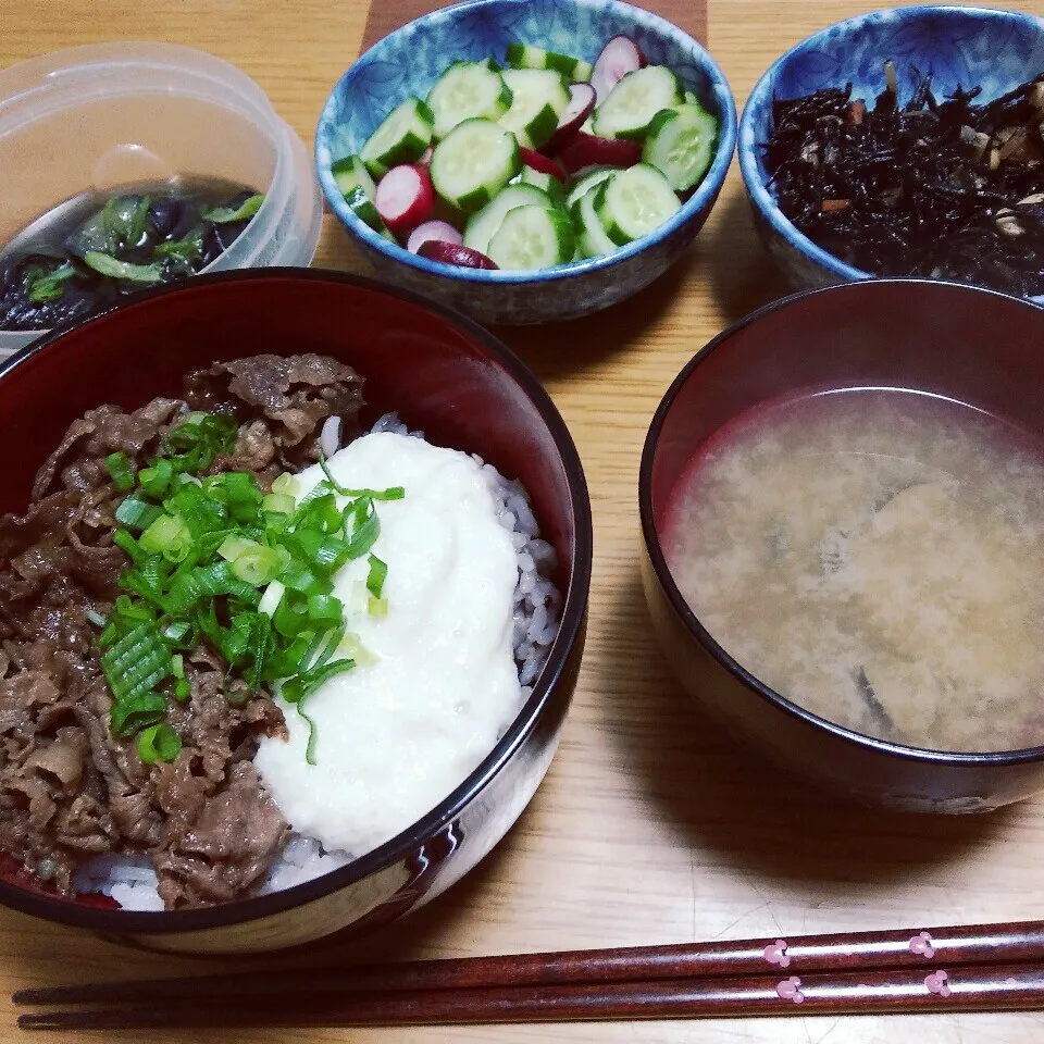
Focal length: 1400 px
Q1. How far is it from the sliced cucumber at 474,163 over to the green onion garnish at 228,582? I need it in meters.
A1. 0.166 m.

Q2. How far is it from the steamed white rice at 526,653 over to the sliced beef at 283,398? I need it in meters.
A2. 0.088 m.

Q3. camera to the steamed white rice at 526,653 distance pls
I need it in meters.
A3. 0.335 m.

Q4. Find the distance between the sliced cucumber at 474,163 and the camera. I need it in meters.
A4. 0.423 m.

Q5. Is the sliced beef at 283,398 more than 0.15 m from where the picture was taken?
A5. Yes.

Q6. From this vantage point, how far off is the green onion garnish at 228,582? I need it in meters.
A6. 0.323 m.

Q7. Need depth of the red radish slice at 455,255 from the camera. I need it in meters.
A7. 0.393 m.

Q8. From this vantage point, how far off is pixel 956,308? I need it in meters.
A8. 0.347 m.

